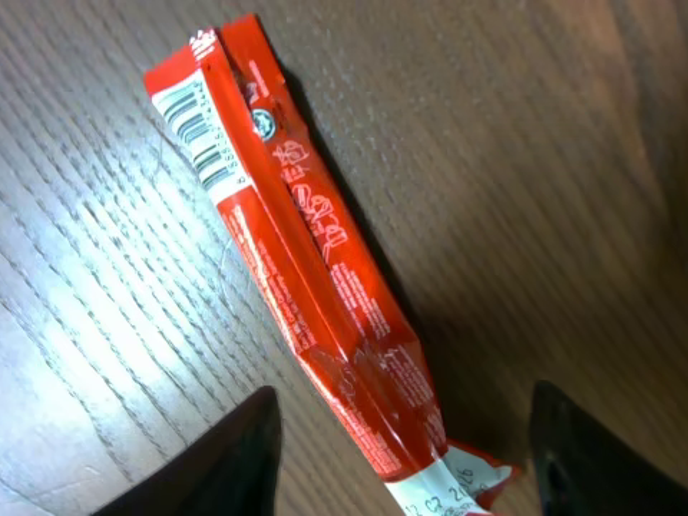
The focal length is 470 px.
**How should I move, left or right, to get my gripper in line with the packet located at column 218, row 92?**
That's left.

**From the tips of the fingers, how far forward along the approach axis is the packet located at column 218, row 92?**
It's 4.6 centimetres.

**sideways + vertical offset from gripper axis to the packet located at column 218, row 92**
Go 4.3 centimetres to the left and 6.1 centimetres up.

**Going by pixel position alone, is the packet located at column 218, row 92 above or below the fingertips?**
The packet located at column 218, row 92 appears above the fingertips in the picture.

